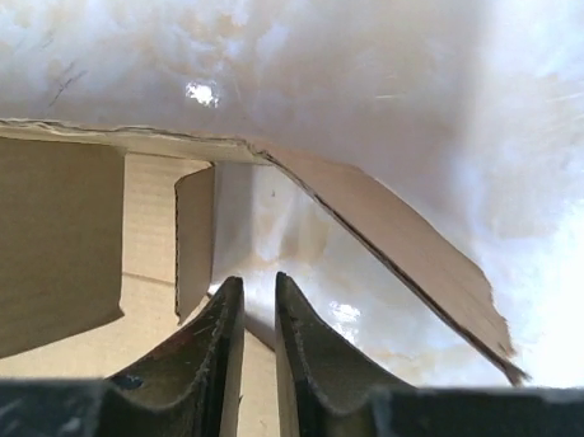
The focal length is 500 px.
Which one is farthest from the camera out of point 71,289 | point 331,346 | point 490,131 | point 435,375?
point 435,375

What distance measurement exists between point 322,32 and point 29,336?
117mm

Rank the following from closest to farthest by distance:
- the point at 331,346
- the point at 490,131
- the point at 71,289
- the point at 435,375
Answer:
1. the point at 331,346
2. the point at 71,289
3. the point at 490,131
4. the point at 435,375

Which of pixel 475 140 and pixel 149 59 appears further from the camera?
pixel 149 59

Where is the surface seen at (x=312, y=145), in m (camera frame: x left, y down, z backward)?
(-0.006, -0.024, -0.162)

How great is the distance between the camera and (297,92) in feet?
0.525

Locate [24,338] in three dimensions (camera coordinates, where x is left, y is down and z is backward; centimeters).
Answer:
(5.9, 2.6, -10.6)

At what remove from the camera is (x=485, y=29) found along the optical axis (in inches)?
5.44

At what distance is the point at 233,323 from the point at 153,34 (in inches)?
4.54

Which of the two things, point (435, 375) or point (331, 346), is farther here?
point (435, 375)

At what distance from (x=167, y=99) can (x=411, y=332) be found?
11.6 cm

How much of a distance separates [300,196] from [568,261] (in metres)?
0.081

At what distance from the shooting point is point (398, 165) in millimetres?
154

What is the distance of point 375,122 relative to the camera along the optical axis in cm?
15.4

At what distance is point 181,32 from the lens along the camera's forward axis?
16.9 centimetres

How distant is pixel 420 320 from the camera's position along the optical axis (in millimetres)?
162

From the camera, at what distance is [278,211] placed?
0.171 meters

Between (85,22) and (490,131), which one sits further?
(85,22)

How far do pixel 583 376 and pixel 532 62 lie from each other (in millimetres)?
92

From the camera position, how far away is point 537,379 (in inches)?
6.01

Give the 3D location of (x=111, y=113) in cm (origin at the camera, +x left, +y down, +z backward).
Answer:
(6.8, -4.0, -18.6)

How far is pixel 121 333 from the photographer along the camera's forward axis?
20.6 centimetres

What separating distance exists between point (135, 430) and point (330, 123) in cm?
13.1
